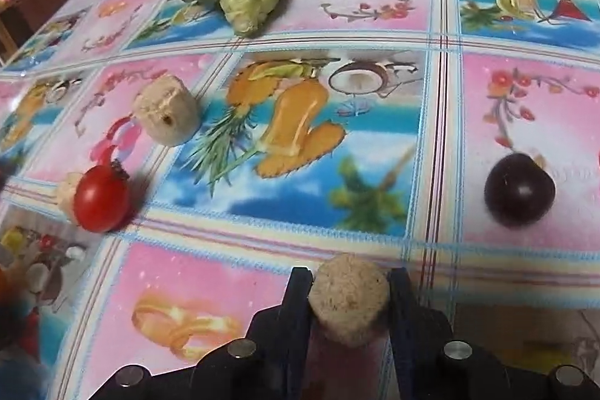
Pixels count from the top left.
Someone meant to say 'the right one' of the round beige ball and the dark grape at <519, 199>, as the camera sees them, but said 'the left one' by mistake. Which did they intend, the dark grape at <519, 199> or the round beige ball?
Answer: the dark grape
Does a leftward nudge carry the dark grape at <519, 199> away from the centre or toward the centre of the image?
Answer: toward the centre
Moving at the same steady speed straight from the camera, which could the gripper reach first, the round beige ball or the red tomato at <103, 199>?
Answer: the round beige ball
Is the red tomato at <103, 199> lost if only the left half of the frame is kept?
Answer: no
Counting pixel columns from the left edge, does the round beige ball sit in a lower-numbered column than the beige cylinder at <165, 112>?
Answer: no
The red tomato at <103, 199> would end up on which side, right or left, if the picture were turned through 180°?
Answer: right
